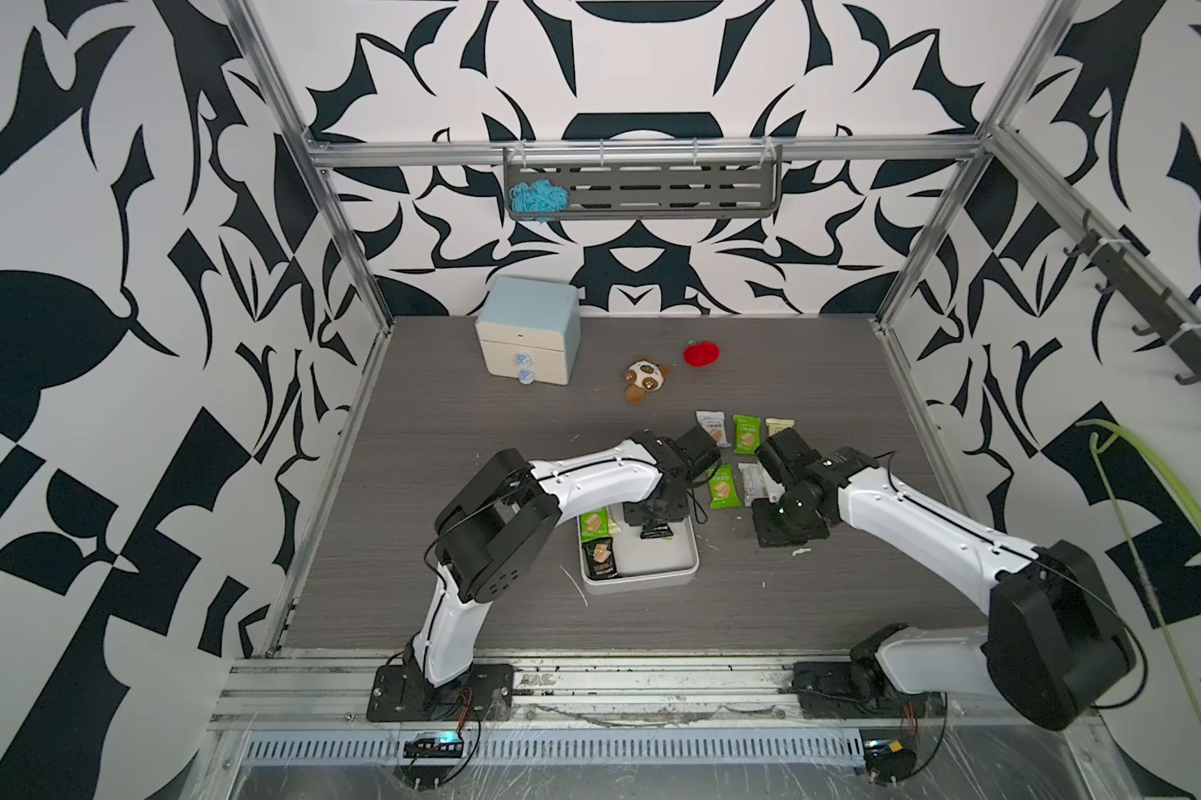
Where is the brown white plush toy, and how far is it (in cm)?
(644, 375), 108.2 cm
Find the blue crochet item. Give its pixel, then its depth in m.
(541, 198), 0.921 m
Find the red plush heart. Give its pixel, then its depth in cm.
(704, 354), 113.7 cm
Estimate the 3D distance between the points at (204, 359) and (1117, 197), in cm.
126.0
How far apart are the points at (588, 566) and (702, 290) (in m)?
0.670
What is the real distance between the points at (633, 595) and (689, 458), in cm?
27.1
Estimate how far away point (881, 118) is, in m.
0.923
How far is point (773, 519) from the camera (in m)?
0.764
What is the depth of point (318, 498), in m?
1.004
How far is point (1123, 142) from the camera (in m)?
0.700
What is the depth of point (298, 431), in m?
0.950
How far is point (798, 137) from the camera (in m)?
0.934
